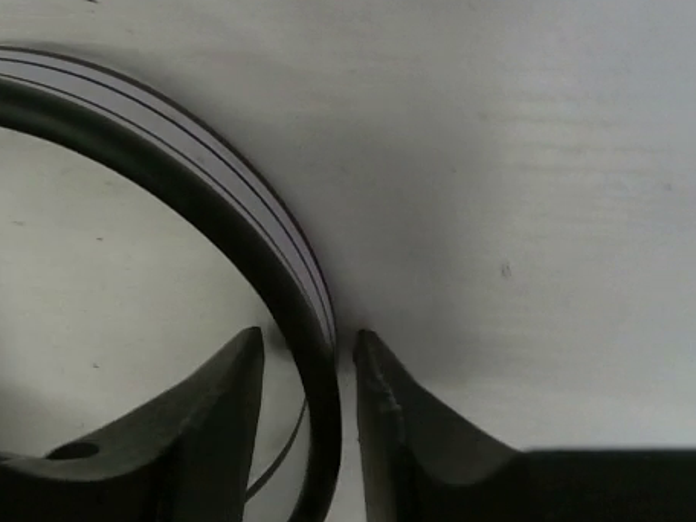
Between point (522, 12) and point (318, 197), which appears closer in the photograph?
point (522, 12)

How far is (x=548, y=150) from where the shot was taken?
119 mm

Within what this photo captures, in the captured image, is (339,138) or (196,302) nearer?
(339,138)

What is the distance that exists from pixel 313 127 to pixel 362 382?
5.4 centimetres

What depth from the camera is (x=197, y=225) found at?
103 millimetres

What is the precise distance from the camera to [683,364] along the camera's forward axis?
0.456 feet

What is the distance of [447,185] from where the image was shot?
125 millimetres

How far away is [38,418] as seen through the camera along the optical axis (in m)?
0.18

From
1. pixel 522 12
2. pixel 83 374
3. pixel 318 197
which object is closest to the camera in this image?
pixel 522 12

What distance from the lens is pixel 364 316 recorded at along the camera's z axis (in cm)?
14.4

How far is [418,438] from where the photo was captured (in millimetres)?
81

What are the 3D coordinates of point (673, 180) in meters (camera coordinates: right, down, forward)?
(0.064, -0.016, 0.119)

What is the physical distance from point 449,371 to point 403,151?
0.06 meters

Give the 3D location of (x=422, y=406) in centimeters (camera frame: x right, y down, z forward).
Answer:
(1.2, 2.3, 9.4)

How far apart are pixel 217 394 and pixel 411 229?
0.185ft

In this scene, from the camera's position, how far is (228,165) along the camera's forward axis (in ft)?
0.39

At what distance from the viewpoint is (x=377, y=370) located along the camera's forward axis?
0.11 metres

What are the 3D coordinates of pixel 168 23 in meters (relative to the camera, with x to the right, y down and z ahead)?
(-0.035, -0.046, 0.116)

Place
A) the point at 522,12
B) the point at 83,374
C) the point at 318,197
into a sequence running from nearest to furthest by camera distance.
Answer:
1. the point at 522,12
2. the point at 318,197
3. the point at 83,374

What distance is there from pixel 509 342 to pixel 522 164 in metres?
0.04

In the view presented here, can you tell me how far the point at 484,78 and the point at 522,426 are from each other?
8.9 cm

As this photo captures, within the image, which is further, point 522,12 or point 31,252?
point 31,252

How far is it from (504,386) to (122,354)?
10.1 cm
